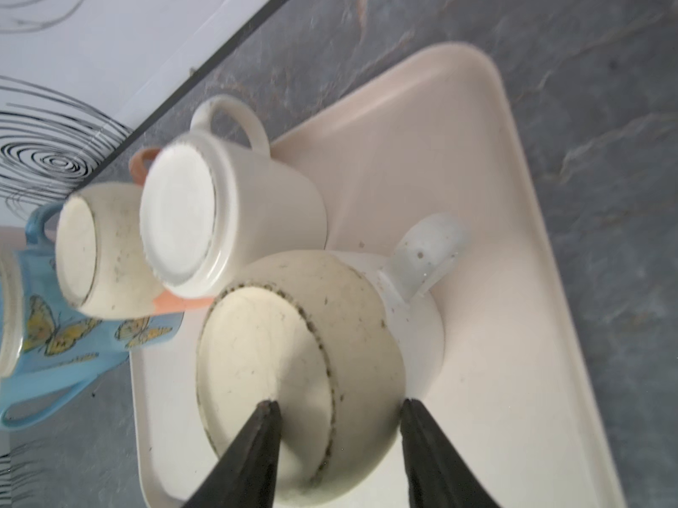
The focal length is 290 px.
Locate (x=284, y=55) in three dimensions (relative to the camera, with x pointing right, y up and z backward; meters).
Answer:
(-0.042, 0.145, -0.221)

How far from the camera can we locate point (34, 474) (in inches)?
19.46

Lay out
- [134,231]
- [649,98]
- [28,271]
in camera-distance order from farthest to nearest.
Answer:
[28,271] → [134,231] → [649,98]

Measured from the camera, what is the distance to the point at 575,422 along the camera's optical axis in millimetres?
124

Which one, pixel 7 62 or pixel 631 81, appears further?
pixel 7 62

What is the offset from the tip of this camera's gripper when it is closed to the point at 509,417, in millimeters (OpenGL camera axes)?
(83, -24, -43)

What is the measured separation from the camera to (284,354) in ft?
0.278

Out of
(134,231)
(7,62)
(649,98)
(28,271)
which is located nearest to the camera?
(649,98)

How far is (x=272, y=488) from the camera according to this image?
0.272 feet

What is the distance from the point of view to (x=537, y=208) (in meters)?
0.133

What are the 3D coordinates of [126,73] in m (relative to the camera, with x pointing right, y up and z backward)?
(-0.230, 0.184, -0.307)

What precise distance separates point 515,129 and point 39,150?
57.5 centimetres

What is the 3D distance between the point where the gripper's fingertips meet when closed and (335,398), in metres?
0.023

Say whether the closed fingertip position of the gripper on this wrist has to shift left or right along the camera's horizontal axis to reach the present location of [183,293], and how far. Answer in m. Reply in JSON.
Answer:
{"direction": "left", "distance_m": 0.079}

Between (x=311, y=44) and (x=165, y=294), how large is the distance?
0.195m

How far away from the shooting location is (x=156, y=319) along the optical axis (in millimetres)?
253

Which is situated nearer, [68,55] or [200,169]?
[200,169]

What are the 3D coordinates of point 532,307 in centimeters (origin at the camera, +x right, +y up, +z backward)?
(9.2, -2.4, -13.4)

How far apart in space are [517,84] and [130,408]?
0.454 meters

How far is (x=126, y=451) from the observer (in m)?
0.333

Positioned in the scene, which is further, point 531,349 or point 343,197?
point 343,197

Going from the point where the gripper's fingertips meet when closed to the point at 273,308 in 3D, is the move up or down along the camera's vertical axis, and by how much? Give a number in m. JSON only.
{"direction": "up", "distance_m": 0.034}

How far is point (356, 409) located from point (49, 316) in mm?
229

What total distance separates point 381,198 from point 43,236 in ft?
0.845

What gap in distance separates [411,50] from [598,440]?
8.08 inches

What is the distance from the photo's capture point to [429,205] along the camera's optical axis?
0.524 feet

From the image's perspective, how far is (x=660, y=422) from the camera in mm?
113
